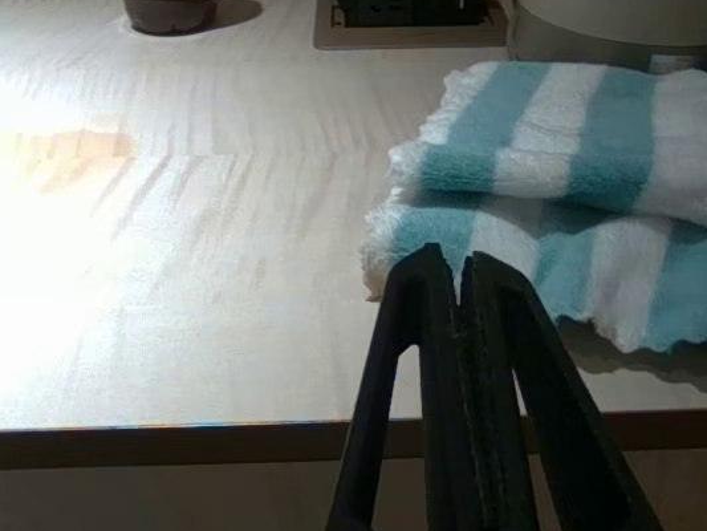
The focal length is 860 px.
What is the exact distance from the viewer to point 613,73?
453 millimetres

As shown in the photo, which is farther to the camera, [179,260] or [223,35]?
[223,35]

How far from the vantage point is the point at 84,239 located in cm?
41.5

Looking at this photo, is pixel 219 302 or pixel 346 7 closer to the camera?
pixel 219 302

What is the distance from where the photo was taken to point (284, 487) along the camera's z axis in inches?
12.87

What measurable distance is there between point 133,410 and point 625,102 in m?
0.27

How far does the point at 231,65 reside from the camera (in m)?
0.59

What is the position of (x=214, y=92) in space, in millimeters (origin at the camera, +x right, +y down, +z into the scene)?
(-87, -108, 551)

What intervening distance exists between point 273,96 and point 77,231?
17.4 centimetres

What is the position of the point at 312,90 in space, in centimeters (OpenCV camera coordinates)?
(-2.5, -11.0, 55.1)

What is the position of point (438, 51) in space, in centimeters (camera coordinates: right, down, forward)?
(6.0, -14.8, 60.0)

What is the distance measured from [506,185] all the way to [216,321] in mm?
134

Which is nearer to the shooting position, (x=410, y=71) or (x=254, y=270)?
(x=254, y=270)

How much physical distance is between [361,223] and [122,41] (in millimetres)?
300

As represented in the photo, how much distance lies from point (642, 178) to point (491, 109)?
10.7cm

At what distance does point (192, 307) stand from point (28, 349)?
68mm

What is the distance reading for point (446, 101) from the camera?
17.20 inches

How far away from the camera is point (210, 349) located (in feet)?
1.14

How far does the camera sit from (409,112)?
0.52m

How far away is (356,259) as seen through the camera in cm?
39.7

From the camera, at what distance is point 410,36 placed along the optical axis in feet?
2.05
